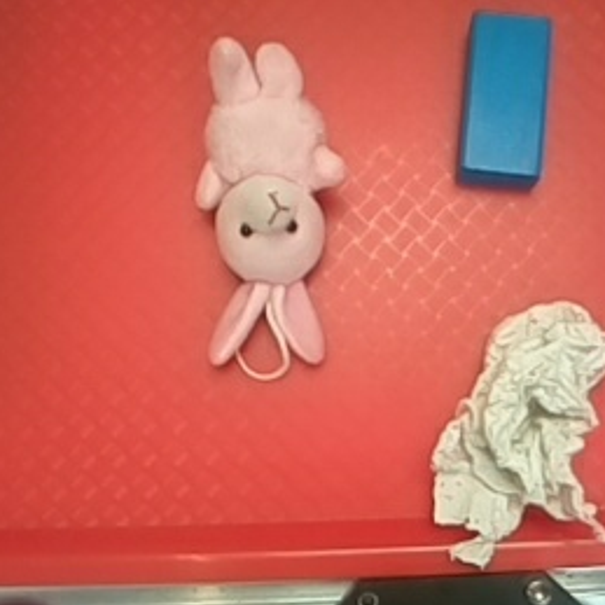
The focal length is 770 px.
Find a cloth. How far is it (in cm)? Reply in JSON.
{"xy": [531, 433], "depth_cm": 25.4}
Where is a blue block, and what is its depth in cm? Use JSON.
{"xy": [505, 99], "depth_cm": 27.2}
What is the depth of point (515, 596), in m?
0.266
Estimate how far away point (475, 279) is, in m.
0.283
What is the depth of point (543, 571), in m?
0.269
